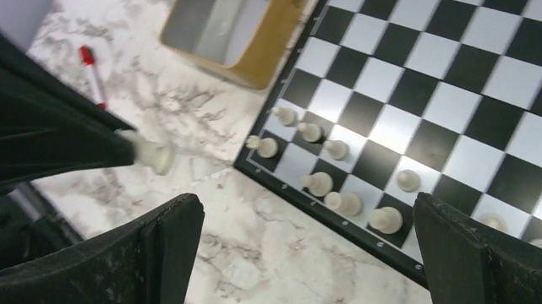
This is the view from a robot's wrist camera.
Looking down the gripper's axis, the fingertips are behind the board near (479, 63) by 144 millimetres.
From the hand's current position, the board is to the right.
